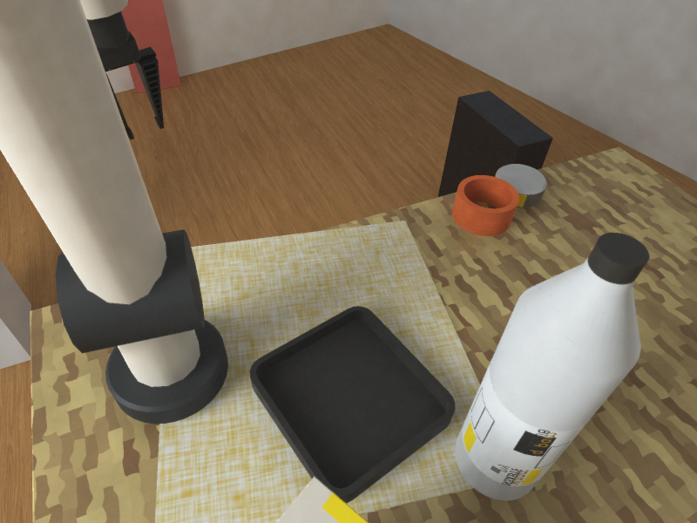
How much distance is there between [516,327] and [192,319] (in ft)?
0.923

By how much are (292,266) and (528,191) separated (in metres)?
0.404

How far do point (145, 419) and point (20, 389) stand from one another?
4.521ft

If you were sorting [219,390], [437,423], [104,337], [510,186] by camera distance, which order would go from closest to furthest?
[104,337]
[437,423]
[219,390]
[510,186]

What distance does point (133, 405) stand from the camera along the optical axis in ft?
1.686

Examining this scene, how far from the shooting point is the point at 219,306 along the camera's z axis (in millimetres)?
652

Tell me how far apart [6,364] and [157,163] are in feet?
3.953

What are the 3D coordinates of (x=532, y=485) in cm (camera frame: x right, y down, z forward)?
(17.9, 21.7, 47.4)

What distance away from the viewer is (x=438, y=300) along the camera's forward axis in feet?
2.205

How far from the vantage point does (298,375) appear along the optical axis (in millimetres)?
580

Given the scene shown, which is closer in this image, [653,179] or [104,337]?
[104,337]

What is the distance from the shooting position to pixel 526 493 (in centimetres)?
49.5

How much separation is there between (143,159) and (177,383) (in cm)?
224.5

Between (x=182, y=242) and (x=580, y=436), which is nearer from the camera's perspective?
(x=182, y=242)

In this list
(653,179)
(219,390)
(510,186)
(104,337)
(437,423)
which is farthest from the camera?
(653,179)

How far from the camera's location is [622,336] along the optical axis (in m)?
0.318

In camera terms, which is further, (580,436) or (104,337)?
(580,436)

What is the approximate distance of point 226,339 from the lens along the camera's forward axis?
2.021 ft

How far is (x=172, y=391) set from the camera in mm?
525

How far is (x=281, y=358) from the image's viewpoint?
0.589m

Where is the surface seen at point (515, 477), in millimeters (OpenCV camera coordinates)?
(153, 198, 449)

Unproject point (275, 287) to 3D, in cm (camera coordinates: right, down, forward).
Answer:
(-10.1, 3.6, 67.9)

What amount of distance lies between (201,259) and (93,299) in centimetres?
29.6
